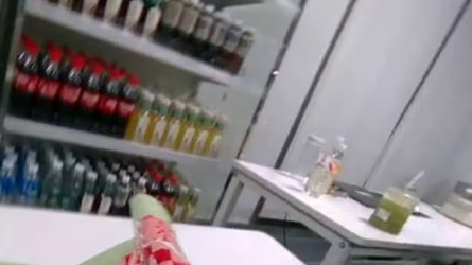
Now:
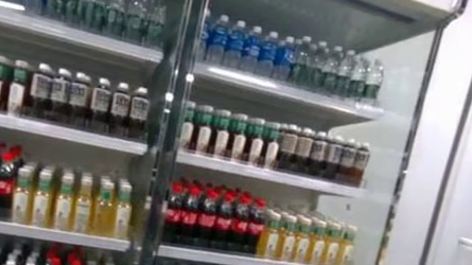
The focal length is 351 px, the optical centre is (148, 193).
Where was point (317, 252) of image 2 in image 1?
[187, 139]
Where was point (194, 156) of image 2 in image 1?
[56, 10]
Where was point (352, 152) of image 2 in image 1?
[237, 35]
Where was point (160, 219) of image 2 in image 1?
[6, 86]
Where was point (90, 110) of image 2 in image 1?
out of view
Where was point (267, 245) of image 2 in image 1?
[137, 128]
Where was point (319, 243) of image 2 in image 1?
[190, 130]
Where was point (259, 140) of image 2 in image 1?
[138, 2]
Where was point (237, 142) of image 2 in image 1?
[111, 0]
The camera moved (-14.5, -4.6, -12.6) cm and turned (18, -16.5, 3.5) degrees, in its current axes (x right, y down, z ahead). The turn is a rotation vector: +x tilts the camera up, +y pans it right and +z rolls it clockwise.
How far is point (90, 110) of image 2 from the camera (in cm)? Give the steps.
Same point in image 1: out of view, so can't triangulate
Depth by eye ≈ 127.3 cm
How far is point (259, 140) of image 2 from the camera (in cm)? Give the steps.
Same point in image 1: (138, 2)
Lens distortion: small
Corrected for the turn = (138, 2) rotated by (-18, 16.5, -3.5) degrees = (230, 123)
Disparity in x = 230 − 259 = -29 px
Pixels from centre = 230 − 148 = 82 px
Depth = (focal length × move right − pixels from centre × move ahead) ÷ disparity = (351 × (-14.5) − 82 × (-12.6)) ÷ (-29) = (-5089.5 − (-1033.2)) ÷ (-29) = -4056.3 ÷ (-29) = 139.9 cm
